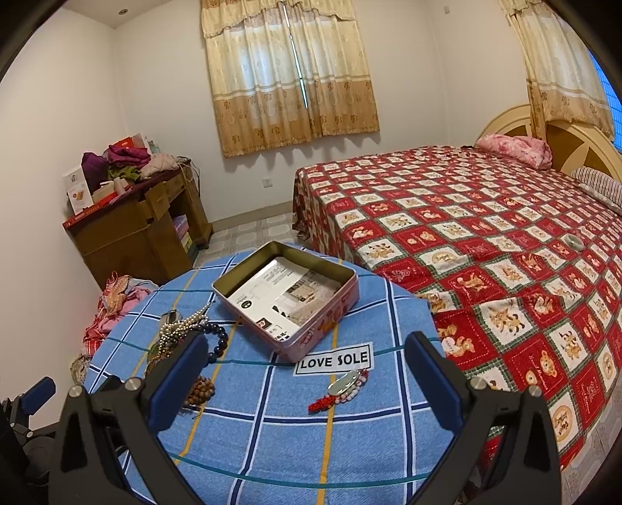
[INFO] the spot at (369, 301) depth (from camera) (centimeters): 33
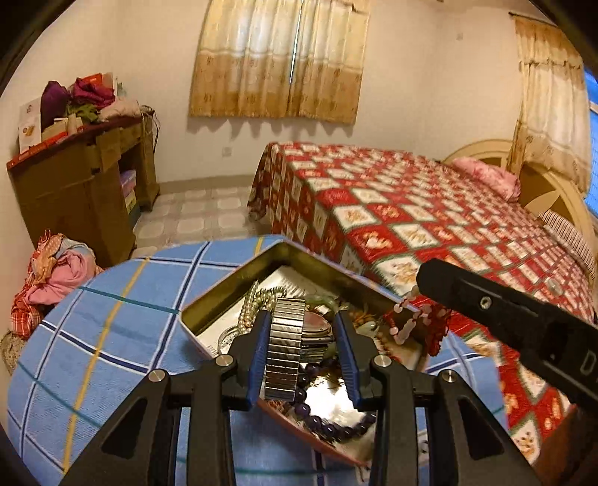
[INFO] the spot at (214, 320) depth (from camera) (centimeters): 22
